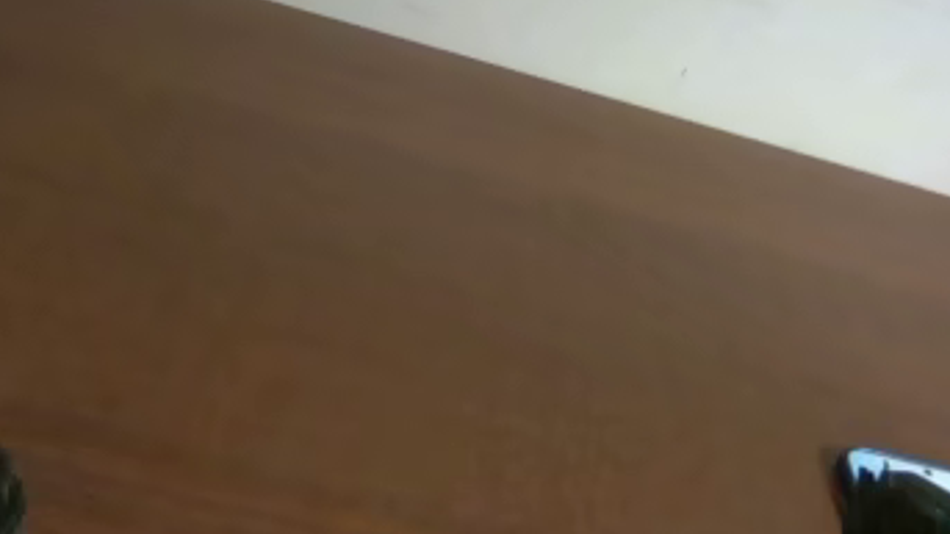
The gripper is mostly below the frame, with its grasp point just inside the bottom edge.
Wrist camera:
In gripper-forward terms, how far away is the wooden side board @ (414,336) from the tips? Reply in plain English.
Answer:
Along where the gripper points, the separation between its tips and the wooden side board @ (414,336) is 0.237 m.
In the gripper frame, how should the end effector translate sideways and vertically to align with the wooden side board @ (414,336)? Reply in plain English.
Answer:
The sideways and vertical offset from the gripper's axis to the wooden side board @ (414,336) is 0.015 m left and 0.144 m down.
